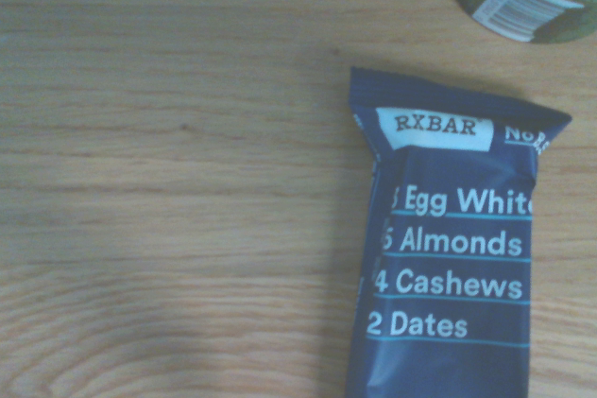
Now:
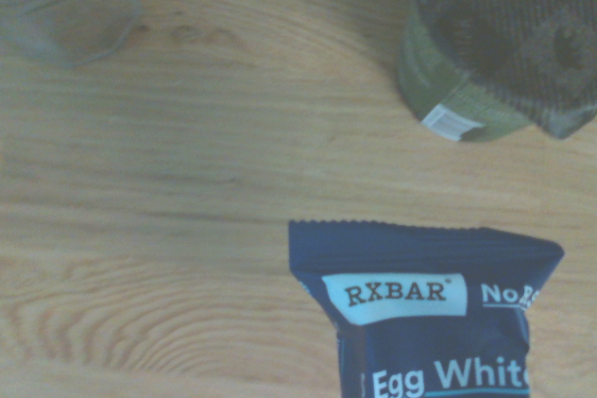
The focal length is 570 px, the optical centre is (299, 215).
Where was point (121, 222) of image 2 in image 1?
[10, 209]
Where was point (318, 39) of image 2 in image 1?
out of view
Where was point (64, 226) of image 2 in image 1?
out of view
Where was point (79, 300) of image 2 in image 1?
out of view
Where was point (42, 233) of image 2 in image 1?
out of view
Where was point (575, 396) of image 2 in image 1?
out of view
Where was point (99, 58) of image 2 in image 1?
out of view
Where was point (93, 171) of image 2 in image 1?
out of view
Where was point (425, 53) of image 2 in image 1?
out of view
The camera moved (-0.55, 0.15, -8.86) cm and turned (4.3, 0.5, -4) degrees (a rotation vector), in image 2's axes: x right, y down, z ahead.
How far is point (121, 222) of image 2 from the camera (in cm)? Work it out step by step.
Match in image 1: (10, 209)
Lens distortion: small
Without the rotation = (10, 209) rotated by (-4.3, -0.5, 4) degrees = (3, 231)
Disparity in x = 3 - 121 = -118 px
Pixels from centre = 3 - 299 = -296 px
Depth = (focal length × move right - pixels from centre × move ahead) / disparity = (570 × (-0.55) - (-296) × (-8.86)) / (-118) = (-313.5 - 2622.56) / (-118) = -2936.06 / (-118) = 24.9 cm
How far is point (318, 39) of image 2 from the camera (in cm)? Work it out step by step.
Match in image 1: out of view, so can't triangulate
Estimated depth ≈ 26.8 cm
